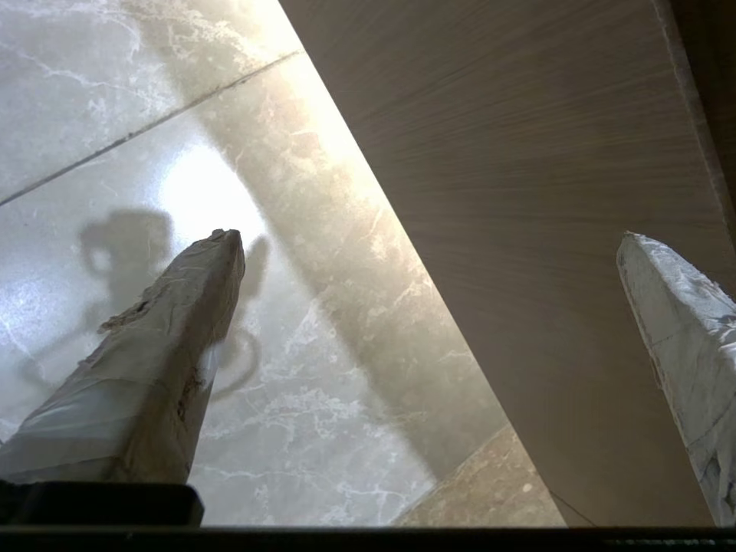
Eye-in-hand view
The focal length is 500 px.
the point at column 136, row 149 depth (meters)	0.507
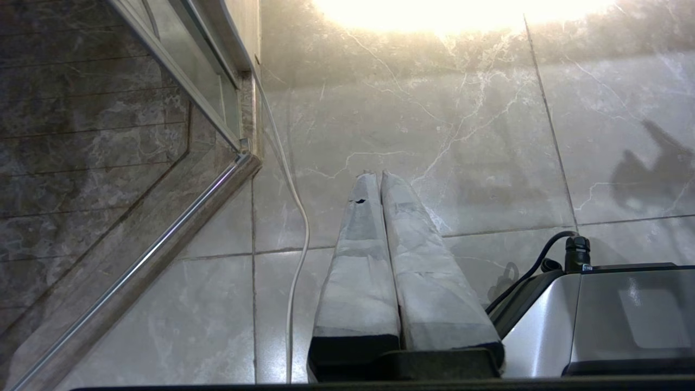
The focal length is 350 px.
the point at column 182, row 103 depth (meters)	0.667
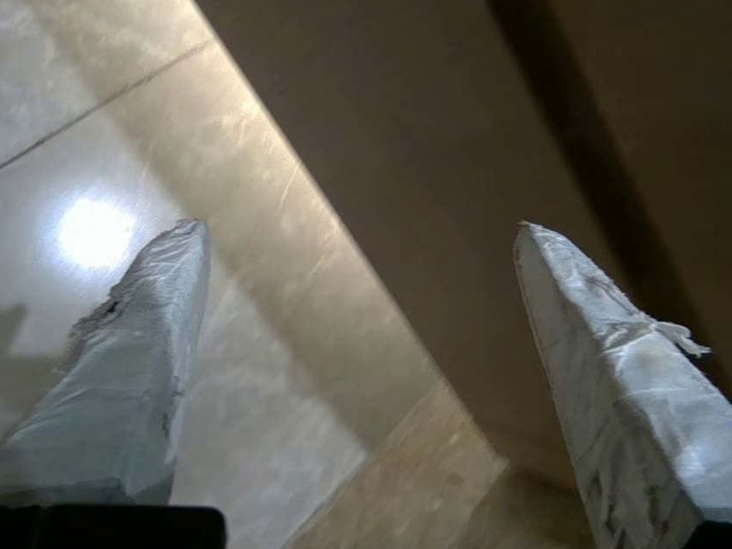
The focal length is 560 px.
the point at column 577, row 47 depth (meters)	0.255
